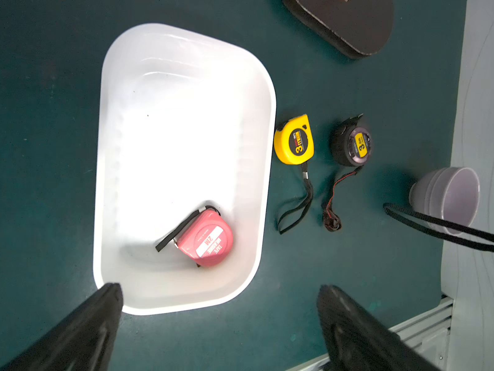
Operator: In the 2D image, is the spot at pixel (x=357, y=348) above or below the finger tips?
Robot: In the 2D image, the spot at pixel (x=357, y=348) is below the finger tips.
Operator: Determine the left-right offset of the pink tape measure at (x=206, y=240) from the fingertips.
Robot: Roughly 1.8 centimeters left.
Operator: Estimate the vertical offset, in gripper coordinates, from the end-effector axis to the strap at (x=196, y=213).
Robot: Move 6.3 centimeters down.
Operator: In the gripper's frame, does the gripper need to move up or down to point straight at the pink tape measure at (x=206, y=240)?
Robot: It's down.
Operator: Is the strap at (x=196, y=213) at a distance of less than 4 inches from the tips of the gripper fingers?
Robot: no
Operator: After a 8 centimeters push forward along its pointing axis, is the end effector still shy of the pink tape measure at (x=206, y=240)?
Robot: yes
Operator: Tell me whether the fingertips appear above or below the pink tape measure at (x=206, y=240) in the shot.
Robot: The fingertips appear below the pink tape measure at (x=206, y=240) in the shot.
